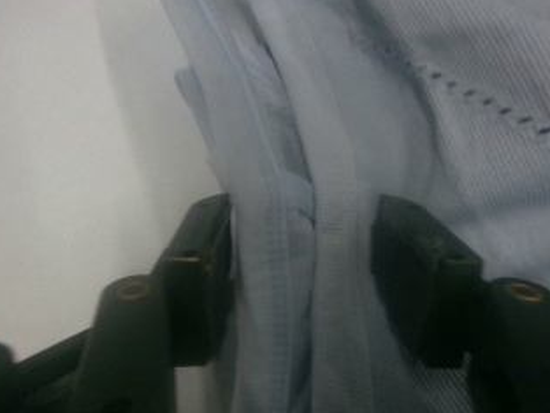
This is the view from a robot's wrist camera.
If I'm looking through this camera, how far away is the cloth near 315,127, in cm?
9.5 cm.
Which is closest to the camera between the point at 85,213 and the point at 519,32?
The point at 519,32.
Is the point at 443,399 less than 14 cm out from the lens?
Yep.
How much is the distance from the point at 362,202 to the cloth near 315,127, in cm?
2.2 cm.
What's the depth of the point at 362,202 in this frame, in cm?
9.5 cm.
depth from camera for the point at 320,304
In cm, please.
8.5 cm.
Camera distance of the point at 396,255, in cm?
8.1 cm.
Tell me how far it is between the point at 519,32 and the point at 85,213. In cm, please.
12.3 cm.
